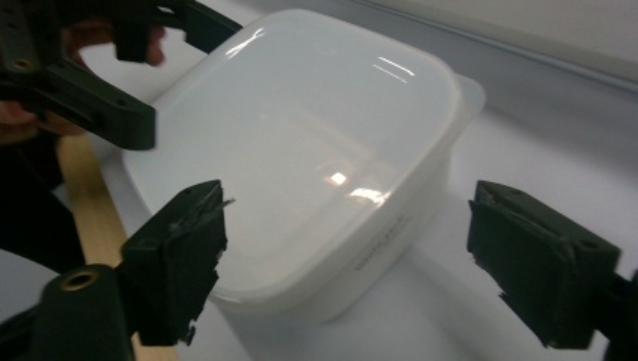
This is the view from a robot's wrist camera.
Q: Estimate the camera's range to pixel [420, 235]. (Unit: centimetres) Just the number.
A: 15.1
Q: distance camera pixel [410, 60]
(Unit: centimetres) Just the number.
A: 12.3
Q: how about pixel [94, 206], is it farther than 43 centimeters from the camera
A: No.
